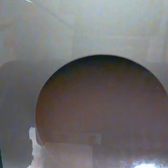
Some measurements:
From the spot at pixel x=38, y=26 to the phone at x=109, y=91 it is 3.1 cm.
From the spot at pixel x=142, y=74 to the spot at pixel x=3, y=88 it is 4.8 cm.
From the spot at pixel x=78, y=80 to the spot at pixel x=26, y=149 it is 3.4 cm.
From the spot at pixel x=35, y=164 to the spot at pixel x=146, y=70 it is 5.5 cm.
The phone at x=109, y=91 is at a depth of 7.8 cm.
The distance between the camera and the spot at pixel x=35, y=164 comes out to 8.9 cm.
